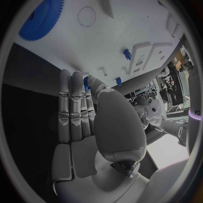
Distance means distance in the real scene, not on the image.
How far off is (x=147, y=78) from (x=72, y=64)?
446mm

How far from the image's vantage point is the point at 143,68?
17.6cm

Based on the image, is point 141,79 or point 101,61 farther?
point 141,79

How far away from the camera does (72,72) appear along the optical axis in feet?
0.382

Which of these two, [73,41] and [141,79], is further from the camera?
[141,79]

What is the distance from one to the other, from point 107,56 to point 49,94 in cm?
21.1

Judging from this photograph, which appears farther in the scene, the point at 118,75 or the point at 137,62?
the point at 118,75

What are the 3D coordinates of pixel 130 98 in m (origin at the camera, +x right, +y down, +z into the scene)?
(0.864, -0.081, 1.579)

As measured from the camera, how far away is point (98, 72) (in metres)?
0.150

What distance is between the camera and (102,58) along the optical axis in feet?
0.365

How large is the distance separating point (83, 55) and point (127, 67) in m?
0.139

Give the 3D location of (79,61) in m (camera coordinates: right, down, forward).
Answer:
(-0.043, -0.064, 0.097)

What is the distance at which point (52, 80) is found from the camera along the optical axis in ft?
0.360

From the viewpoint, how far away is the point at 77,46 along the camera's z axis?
69 millimetres

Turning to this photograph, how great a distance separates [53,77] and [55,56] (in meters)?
0.054

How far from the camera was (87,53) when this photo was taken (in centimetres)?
8.8

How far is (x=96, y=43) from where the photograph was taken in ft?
0.254
